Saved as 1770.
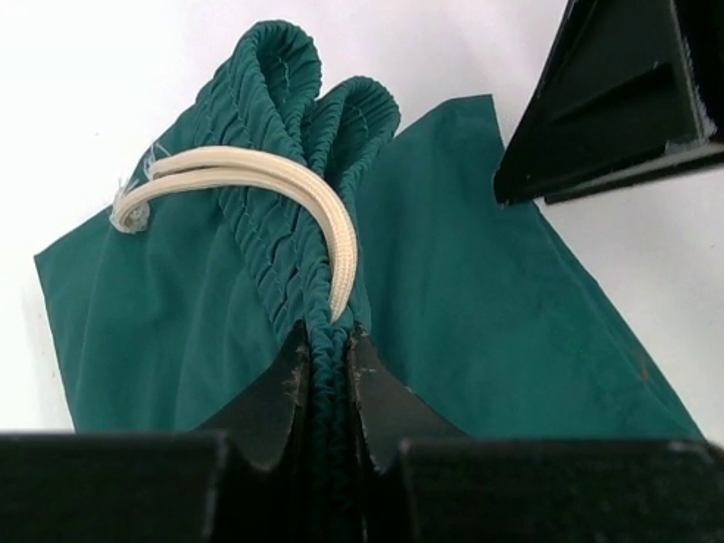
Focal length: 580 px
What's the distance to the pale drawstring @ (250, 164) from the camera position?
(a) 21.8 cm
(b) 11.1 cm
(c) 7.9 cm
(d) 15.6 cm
(d)
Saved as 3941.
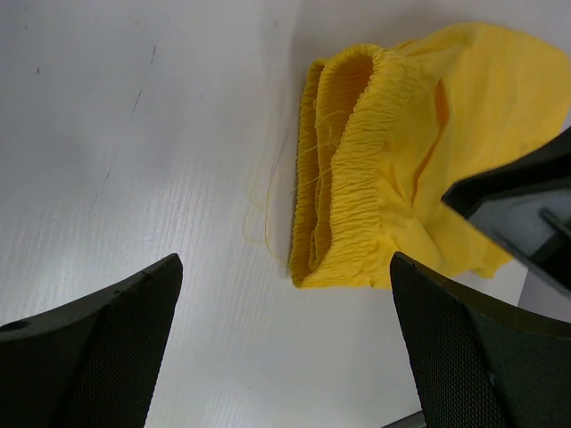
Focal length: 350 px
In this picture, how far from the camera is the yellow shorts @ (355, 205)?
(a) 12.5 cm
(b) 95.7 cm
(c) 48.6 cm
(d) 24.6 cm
(d)
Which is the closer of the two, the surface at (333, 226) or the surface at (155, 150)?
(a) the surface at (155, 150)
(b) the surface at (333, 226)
(a)
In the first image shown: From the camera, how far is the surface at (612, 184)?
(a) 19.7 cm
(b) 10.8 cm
(a)
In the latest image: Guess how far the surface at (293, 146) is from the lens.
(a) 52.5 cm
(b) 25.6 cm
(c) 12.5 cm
(b)
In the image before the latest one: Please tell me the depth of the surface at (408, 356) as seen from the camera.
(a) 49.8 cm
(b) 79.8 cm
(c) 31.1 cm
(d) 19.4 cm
(c)
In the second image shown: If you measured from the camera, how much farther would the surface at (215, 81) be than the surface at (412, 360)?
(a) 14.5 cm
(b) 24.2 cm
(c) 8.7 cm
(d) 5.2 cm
(c)
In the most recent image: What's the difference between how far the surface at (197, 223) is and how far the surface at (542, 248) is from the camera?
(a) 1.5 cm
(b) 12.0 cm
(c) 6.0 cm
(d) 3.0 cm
(c)
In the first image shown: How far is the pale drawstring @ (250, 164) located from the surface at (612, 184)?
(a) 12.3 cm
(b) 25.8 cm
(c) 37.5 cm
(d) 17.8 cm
(a)
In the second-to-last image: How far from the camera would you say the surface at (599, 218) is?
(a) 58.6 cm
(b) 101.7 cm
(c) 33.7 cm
(c)
